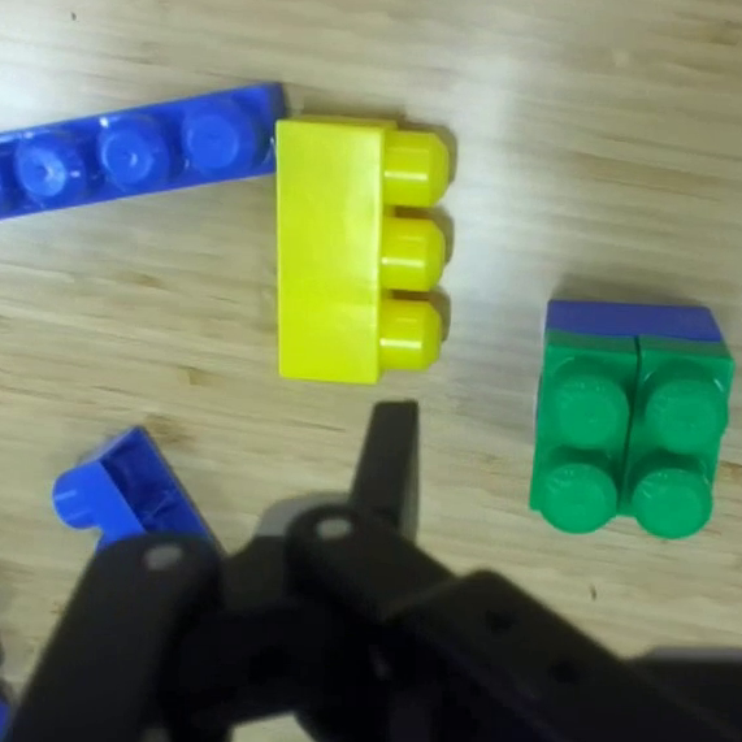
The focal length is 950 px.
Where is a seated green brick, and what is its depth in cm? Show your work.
Pixel: (590, 365)
Opposite edges: (569, 532), (594, 337)
Span in the image = sqrt((594 - 569)**2 + (532 - 337)**2) = 197 px
Actual span ~ 6.6 cm
Depth = focal length * actual span / span in the image = 950 * 6.6 / 197 = 31.8 cm
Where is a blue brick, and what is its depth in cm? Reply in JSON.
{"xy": [191, 142], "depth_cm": 32.8}
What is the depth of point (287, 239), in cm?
34.4
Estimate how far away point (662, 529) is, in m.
0.32
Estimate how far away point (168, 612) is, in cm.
9.8
